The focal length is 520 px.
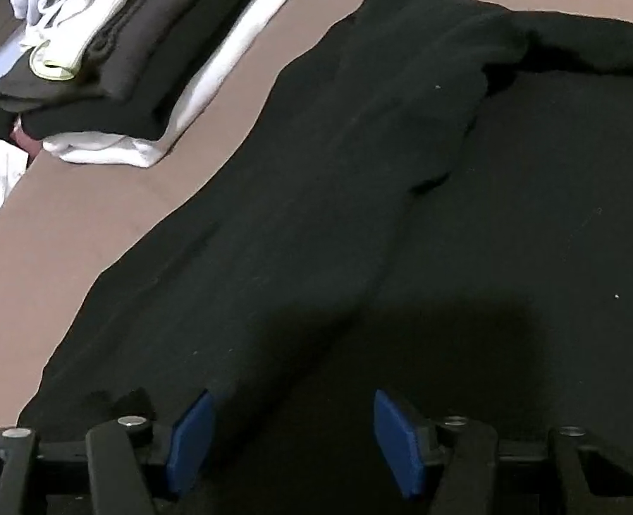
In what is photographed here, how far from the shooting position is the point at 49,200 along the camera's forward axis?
1.822ft

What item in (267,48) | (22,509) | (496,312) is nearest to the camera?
(22,509)

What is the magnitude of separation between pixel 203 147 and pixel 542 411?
0.33m

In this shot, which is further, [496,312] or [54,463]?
[496,312]

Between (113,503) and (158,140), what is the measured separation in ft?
1.24

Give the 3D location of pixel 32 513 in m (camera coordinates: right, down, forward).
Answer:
(-0.042, 0.038, 0.063)

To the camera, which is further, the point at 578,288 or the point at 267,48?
the point at 267,48

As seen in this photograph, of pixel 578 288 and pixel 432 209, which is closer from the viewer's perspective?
pixel 578 288

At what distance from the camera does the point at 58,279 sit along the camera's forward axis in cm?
42.4

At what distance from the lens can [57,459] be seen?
7.9 cm

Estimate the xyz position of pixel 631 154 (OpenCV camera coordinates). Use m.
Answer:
(0.124, -0.042, 0.178)

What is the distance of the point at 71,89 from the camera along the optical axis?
39.1 cm

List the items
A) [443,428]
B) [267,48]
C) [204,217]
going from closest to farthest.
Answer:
[443,428] → [204,217] → [267,48]

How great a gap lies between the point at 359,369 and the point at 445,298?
0.131 ft

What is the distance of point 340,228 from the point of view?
22.2 cm

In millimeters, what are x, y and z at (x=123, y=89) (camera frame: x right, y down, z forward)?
(-146, -131, 373)

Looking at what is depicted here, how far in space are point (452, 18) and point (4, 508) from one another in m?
0.26

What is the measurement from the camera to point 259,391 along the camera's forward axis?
201 millimetres

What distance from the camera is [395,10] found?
0.27 metres

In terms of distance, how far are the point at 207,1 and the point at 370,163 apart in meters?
0.28

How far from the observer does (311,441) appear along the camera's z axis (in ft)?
0.58

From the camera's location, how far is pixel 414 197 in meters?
0.23

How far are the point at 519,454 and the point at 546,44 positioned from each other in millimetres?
197
